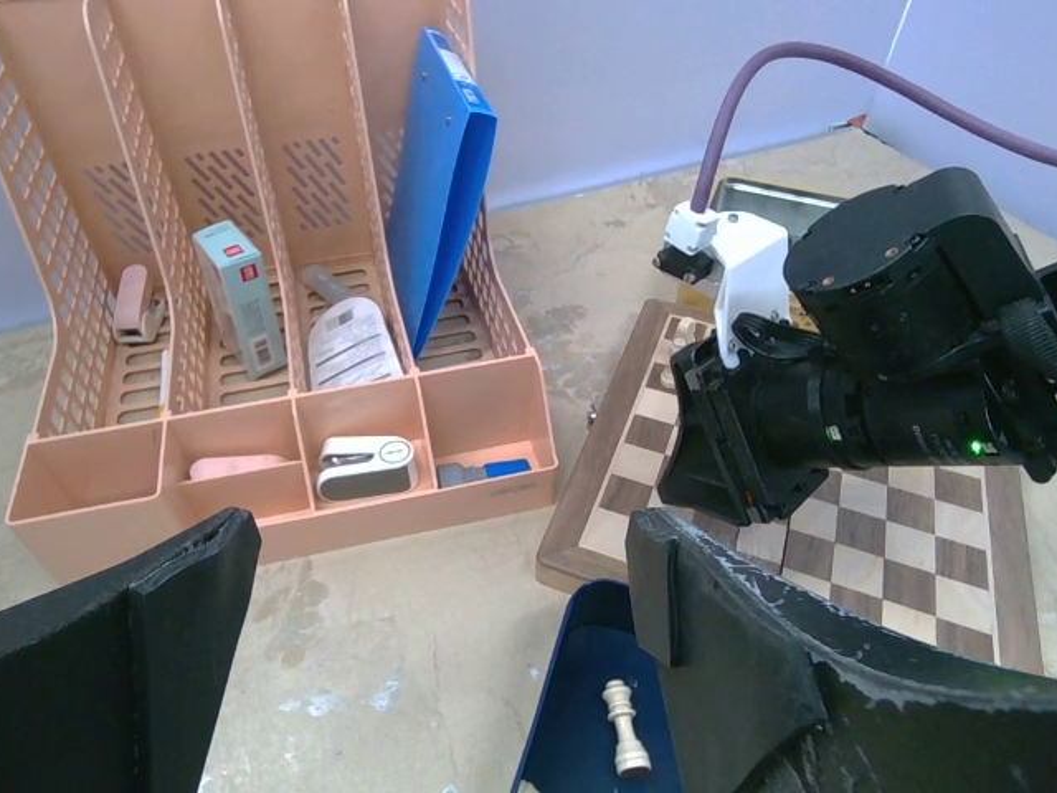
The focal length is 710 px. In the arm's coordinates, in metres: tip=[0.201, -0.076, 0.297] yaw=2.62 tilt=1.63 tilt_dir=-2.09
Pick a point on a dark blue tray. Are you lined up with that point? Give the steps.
Dark blue tray: at (567, 759)
Spot straight below the gripper: below the image
Offset right in the image ≈ 0.045 m
Offset up in the image ≈ 0.051 m
Image right, in the arm's axes = (cos(yaw), sin(yaw)) = (cos(2.62), sin(2.62)) = (-0.867, 0.498)
Image up, in the arm's axes = (-sin(yaw), cos(yaw)) = (-0.498, -0.867)
Move = offset right · image right + offset up · image up = 0.045 · (-0.867, 0.498) + 0.051 · (-0.498, -0.867) = (-0.064, -0.022) m
New position = tip + move = (0.201, -0.076) + (-0.064, -0.022) = (0.137, -0.098) m
Distance to move = √((-0.064)² + (-0.022)²) = 0.068 m
Lined up (within 0.02 m)? 0.068 ≥ 0.02, so no
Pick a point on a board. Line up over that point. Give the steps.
Board: at (902, 541)
Spot straight below the gripper: below the image
Offset right in the image ≈ 0.267 m
Offset up in the image ≈ 0.172 m
Image right, in the arm's axes = (cos(yaw), sin(yaw)) = (cos(2.62), sin(2.62)) = (-0.867, 0.498)
Image up, in the arm's axes = (-sin(yaw), cos(yaw)) = (-0.498, -0.867)
Move = offset right · image right + offset up · image up = 0.267 · (-0.867, 0.498) + 0.172 · (-0.498, -0.867) = (-0.317, -0.016) m
New position = tip + move = (0.201, -0.076) + (-0.317, -0.016) = (-0.116, -0.092) m
Distance to move = √((-0.317)² + (-0.016)²) = 0.317 m
Lined up before moving (within 0.02 m)? 0.317 ≥ 0.02, so no
